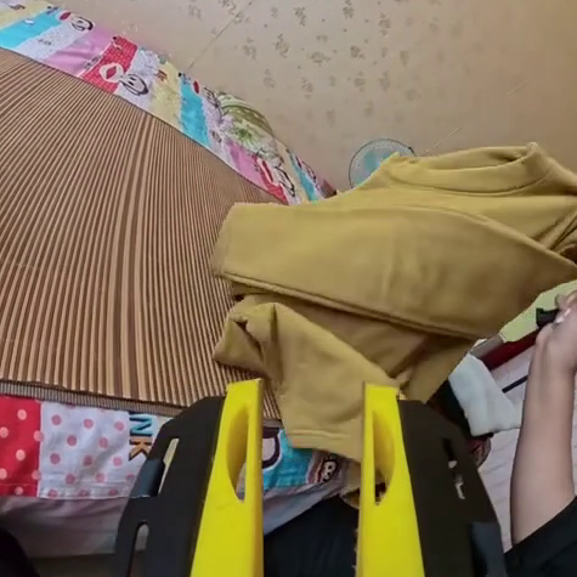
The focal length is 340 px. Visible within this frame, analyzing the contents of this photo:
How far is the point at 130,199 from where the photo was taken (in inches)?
28.38

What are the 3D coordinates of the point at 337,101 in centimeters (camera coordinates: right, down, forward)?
(29.1, -127.0, 219.0)

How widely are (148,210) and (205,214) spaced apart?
211 millimetres

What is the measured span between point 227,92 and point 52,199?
5.859 ft

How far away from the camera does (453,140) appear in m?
2.535

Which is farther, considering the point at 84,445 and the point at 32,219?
the point at 32,219

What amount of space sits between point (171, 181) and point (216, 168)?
1.146 feet

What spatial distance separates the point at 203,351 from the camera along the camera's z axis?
56.6cm

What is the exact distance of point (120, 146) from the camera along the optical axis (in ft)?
2.770

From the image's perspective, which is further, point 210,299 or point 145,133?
point 145,133

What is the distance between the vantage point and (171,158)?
3.324 ft

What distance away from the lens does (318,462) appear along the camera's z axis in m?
0.589

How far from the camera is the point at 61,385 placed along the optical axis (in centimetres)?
34.1

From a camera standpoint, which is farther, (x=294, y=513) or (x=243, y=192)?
(x=243, y=192)

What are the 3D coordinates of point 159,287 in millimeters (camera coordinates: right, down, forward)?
(-228, -10, 600)

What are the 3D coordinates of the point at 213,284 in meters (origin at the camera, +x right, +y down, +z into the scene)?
(-0.158, -0.011, 0.731)

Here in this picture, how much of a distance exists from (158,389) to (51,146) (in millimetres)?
606

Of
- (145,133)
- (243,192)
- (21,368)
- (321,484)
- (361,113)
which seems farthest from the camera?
(361,113)

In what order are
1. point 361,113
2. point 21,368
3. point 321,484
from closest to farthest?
point 21,368
point 321,484
point 361,113

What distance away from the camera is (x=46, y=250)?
467mm

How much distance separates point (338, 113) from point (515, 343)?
2.470m

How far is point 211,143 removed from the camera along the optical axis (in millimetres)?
1424

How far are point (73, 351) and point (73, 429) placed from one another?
10.4cm
